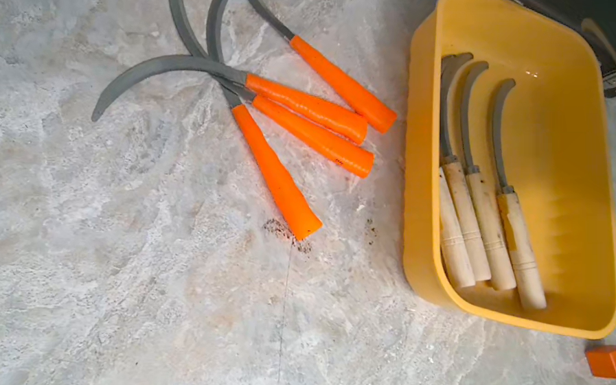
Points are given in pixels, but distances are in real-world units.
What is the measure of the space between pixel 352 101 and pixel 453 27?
17.2cm

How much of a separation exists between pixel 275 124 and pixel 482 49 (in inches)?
12.46

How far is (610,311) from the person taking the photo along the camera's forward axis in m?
0.562

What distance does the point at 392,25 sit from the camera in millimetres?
615

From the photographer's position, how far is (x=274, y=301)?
0.455 m

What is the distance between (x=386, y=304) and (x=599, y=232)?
271mm

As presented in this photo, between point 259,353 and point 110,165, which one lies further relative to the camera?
point 259,353

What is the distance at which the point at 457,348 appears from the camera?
545 mm

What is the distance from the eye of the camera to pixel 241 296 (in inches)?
17.30

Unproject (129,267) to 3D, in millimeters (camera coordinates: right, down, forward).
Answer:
(-163, 64, 394)

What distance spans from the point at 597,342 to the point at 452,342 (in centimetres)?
22.1

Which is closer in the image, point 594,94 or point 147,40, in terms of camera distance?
point 147,40

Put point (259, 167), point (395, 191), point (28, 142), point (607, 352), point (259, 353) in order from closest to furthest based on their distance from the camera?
point (28, 142) < point (259, 353) < point (259, 167) < point (395, 191) < point (607, 352)

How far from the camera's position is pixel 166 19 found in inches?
18.43

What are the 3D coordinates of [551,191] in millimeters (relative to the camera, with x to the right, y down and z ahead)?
(297, -1, 652)

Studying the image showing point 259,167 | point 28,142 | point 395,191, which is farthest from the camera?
point 395,191

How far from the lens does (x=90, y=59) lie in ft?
1.374

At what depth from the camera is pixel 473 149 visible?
2.023ft

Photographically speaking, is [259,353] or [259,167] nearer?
[259,353]

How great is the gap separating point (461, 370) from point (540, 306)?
0.119 metres

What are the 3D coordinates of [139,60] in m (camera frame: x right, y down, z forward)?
(-0.172, -0.124, 0.443)

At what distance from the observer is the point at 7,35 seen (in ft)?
1.268

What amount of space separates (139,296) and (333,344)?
0.199 meters
